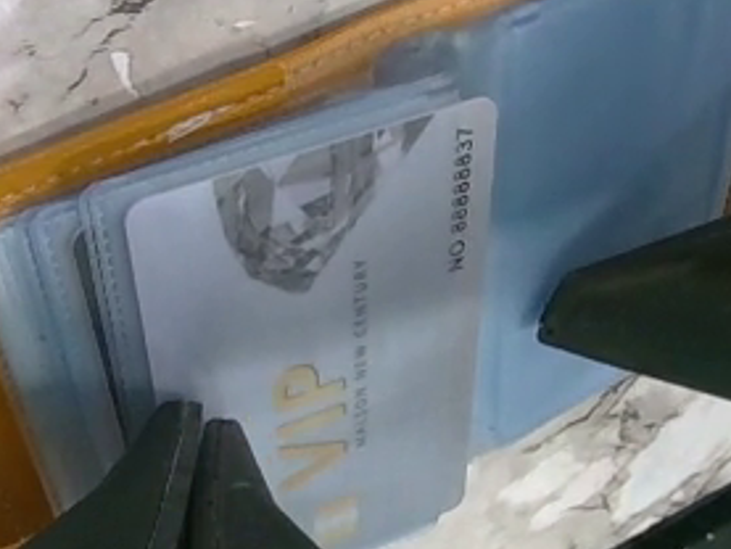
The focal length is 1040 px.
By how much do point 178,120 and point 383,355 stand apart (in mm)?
53

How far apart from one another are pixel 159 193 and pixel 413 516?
9.1 cm

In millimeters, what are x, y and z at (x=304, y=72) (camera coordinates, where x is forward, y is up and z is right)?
(140, 27, -8)

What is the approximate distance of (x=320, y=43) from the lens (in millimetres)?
140

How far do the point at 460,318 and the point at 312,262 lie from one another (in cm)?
3.4

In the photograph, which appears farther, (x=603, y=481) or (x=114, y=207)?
(x=603, y=481)

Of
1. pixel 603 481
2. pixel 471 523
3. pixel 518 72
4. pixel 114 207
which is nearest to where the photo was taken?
pixel 114 207

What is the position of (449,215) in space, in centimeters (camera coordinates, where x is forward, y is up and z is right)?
(15.5, 0.9, 1.2)

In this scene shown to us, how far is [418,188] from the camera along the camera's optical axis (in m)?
0.15

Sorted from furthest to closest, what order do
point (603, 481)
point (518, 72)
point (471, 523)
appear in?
point (603, 481), point (471, 523), point (518, 72)

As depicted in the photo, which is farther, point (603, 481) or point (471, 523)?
point (603, 481)

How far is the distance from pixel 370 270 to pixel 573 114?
44 millimetres

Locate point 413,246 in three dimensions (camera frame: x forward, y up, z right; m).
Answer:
(0.155, 0.004, 0.007)

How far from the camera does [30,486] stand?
142 mm

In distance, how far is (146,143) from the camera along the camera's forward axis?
13.0cm

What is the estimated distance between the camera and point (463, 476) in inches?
7.65

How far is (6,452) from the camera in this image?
5.42 inches

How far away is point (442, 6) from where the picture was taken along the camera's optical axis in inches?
5.85

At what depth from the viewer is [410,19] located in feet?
0.48

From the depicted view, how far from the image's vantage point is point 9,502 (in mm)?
142

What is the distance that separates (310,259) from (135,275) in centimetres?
2.6

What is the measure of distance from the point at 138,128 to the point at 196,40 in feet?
0.04
